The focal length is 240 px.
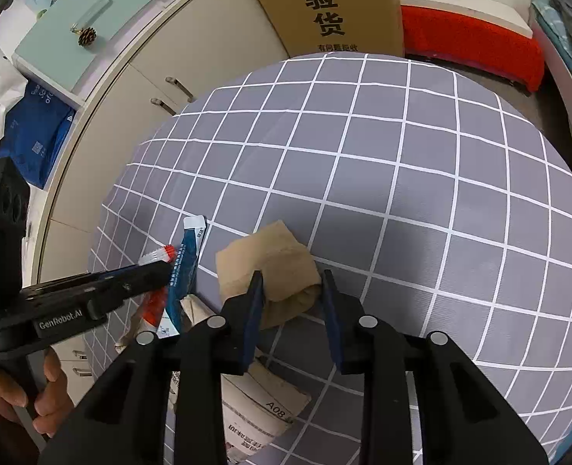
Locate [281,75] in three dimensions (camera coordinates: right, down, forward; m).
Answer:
(-0.005, -0.141, 0.181)

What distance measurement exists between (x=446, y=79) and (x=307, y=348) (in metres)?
0.210

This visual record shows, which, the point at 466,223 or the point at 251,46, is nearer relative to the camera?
the point at 466,223

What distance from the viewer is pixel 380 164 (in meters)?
0.130

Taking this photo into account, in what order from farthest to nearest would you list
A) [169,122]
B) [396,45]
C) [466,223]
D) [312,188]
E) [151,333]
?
[396,45], [169,122], [312,188], [466,223], [151,333]

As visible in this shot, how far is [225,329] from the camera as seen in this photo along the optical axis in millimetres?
77

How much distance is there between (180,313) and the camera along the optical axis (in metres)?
0.137

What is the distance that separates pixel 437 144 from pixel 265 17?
2.941ft

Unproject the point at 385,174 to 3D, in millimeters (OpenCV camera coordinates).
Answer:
(58, -34, 128)

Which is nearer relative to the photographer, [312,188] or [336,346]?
[336,346]

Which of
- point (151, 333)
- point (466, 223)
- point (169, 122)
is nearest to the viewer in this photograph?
point (151, 333)

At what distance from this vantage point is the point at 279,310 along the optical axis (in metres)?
0.123

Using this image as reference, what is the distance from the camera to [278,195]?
152 mm

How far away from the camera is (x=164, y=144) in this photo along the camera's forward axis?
0.735 ft

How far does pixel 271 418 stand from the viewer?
0.106 m

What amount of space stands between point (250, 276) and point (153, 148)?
8.20 inches

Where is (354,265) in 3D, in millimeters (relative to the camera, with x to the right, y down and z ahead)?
(37, 18, 124)

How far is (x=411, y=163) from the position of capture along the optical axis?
12.3cm

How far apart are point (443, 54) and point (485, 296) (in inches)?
48.67

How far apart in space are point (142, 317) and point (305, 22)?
3.003 feet

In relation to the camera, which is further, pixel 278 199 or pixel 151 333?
pixel 278 199

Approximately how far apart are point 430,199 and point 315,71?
141 millimetres

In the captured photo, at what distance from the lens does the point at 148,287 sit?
136 mm
